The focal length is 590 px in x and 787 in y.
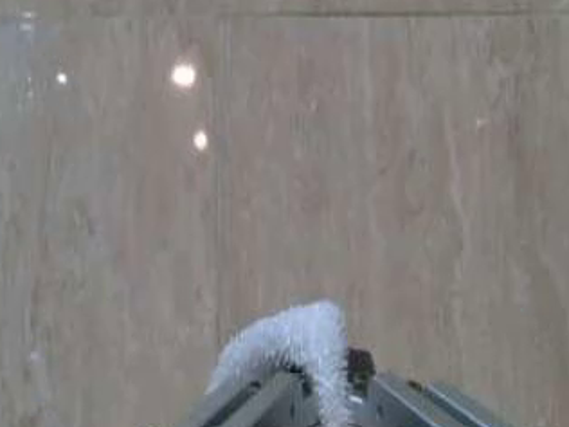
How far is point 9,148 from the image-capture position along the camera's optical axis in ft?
0.951

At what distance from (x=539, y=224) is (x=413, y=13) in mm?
106

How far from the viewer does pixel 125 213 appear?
289 millimetres

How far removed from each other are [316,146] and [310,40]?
0.043 m

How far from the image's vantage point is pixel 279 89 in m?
0.301

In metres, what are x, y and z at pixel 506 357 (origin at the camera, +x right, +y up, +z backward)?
(0.111, -0.053, -0.290)

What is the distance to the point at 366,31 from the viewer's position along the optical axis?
30.8cm

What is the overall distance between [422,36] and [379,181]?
0.065 metres

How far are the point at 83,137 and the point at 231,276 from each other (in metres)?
0.090

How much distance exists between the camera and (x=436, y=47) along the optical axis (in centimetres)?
30.9

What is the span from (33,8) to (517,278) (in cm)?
26.9

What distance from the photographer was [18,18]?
298 mm

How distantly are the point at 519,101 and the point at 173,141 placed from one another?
183 millimetres

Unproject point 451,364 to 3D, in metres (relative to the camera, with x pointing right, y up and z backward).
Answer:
(0.082, -0.055, -0.288)

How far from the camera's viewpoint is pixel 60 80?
29.5 centimetres

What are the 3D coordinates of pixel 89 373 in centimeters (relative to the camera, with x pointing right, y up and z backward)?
(-9.1, -5.6, -27.9)

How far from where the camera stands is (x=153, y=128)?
29.5 cm

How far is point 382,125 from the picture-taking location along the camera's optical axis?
30.2 cm
